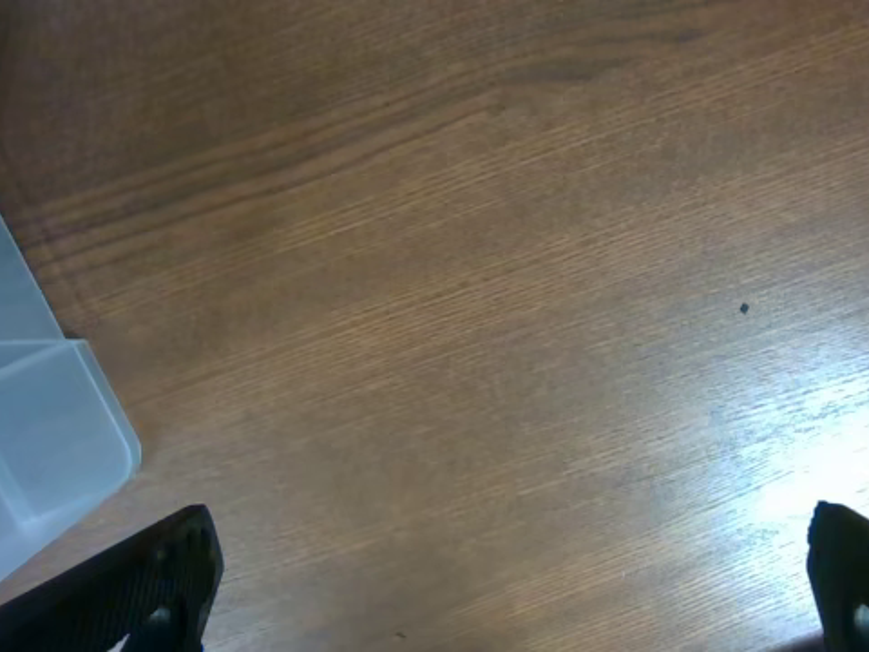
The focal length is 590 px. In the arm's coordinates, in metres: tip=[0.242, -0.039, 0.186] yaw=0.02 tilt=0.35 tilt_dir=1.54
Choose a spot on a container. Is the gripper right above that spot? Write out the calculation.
Container: pixel (31, 444)
Spot straight below the gripper: (493, 364)
Offset right in the image ≈ -0.230 m
Offset up in the image ≈ -0.042 m
Image right, in the arm's axes = (cos(yaw), sin(yaw)) = (cos(0.02), sin(0.02)) = (1.000, 0.020)
Image up, in the arm's axes = (-sin(yaw), cos(yaw)) = (-0.020, 1.000)
Move = offset right × image right + offset up × image up = -0.230 × (1.000, 0.020) + (-0.042) × (-0.020, 1.000) = (-0.229, -0.047) m
Target = tip + move = (0.242, -0.039) + (-0.229, -0.047) = (0.013, -0.086) m
Length of the move = √((-0.229)² + (-0.047)²) = 0.234 m
Lined up (within 0.02 m)? 0.234 ≥ 0.02, so no
